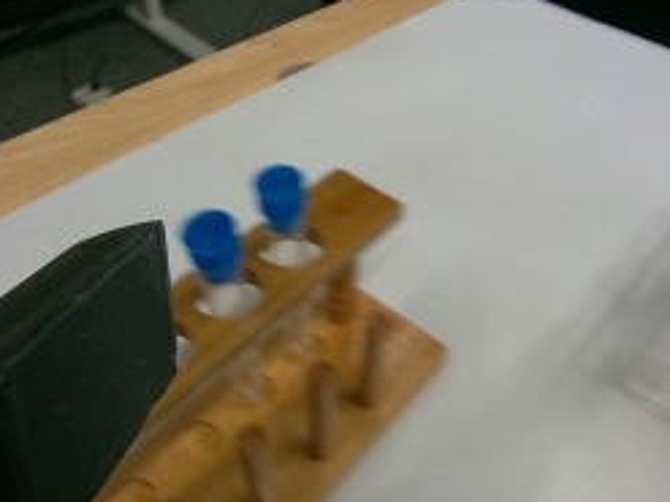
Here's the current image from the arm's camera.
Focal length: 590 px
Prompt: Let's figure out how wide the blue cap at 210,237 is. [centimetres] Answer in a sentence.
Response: Side to side, the width of the blue cap at 210,237 is about 1.4 centimetres.

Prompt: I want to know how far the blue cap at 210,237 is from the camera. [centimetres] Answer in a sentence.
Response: From where the picture was taken, the blue cap at 210,237 is about 16.7 centimetres away.

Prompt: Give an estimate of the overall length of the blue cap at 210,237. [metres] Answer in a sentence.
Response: Measured along its longest side, the blue cap at 210,237 is about 0.021 metres.

